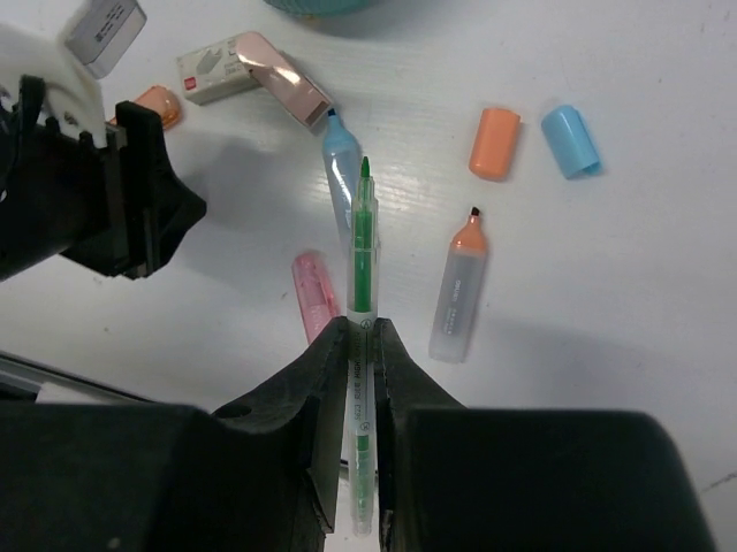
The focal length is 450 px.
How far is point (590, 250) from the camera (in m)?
0.283
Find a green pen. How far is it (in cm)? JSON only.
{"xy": [364, 207], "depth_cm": 13.3}
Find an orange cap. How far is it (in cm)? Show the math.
Location: (495, 144)
Edges: (486, 178), (503, 109)
Size in pixels = √((503 - 486)² + (178 - 109)²) = 71 px
Real size ≈ 4.2 cm
Depth = focal length × real size / size in pixels = 450 × 4.2 / 71 = 26.6 cm
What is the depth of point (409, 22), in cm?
29.7
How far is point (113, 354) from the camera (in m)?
0.367
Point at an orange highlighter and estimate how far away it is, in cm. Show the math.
Location: (464, 265)
Edges: (444, 361), (477, 210)
Size in pixels = √((477 - 444)² + (361 - 210)²) = 155 px
Real size ≈ 10.3 cm
Depth = focal length × real size / size in pixels = 450 × 10.3 / 155 = 29.9 cm
